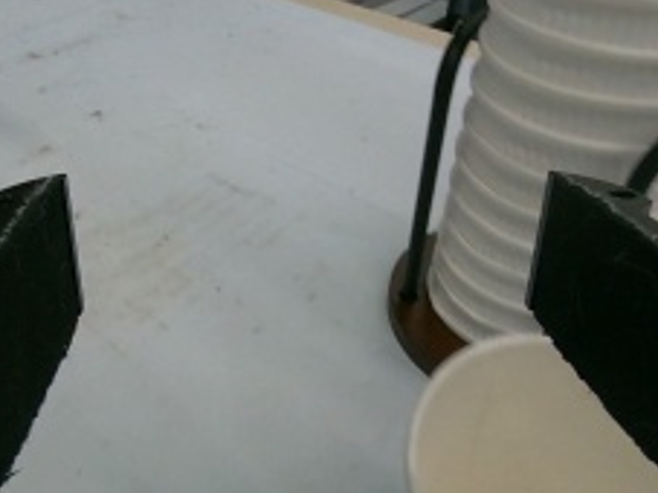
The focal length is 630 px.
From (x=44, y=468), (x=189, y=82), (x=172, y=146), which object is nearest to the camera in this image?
(x=44, y=468)

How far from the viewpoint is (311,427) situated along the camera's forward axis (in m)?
0.246

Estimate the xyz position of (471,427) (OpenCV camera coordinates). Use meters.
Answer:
(0.038, 0.049, 0.175)

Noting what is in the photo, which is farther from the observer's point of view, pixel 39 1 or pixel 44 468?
pixel 39 1

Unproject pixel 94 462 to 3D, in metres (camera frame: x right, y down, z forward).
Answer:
(-0.088, 0.081, 0.227)

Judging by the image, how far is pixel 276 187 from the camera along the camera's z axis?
1.195 feet

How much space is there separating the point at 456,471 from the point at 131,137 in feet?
0.987

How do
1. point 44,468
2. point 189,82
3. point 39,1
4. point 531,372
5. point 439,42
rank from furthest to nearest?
1. point 39,1
2. point 439,42
3. point 189,82
4. point 44,468
5. point 531,372

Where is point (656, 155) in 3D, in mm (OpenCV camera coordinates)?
(88, -25, 182)

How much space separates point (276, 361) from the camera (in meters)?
0.269

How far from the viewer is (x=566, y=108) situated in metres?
0.194

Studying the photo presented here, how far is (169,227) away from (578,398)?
0.224 meters

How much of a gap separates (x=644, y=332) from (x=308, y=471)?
0.169 meters

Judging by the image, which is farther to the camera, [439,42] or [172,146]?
[439,42]

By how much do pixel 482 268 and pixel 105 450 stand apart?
0.158 m

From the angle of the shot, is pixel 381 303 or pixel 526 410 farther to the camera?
pixel 381 303

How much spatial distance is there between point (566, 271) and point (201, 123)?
34.5 cm

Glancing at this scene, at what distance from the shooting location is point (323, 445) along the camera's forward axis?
24.1 cm

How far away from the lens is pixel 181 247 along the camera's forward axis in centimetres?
31.9

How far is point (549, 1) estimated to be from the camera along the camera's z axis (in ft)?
0.600

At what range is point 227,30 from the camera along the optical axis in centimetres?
53.3

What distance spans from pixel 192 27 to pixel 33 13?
15.8cm

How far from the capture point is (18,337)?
80 mm
